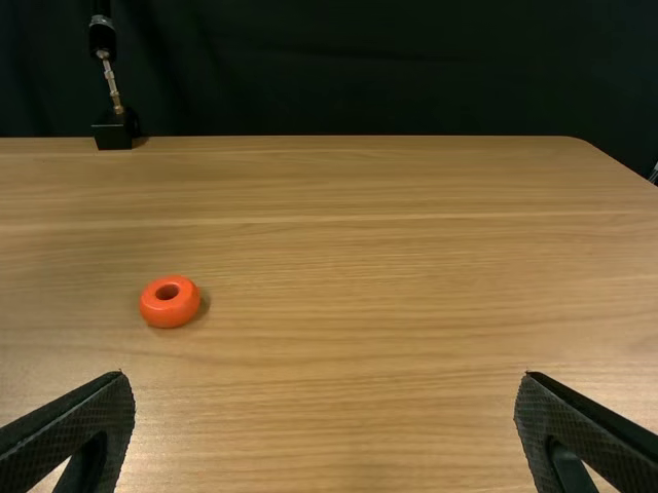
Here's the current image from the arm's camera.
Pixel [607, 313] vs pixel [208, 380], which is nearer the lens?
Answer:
pixel [208, 380]
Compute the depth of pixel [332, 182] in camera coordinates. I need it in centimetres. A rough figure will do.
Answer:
49
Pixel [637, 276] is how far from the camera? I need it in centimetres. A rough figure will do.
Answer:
36
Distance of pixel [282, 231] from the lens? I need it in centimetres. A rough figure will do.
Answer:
40
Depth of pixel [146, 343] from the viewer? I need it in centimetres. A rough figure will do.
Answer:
28
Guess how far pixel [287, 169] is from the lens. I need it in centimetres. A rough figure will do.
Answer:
51
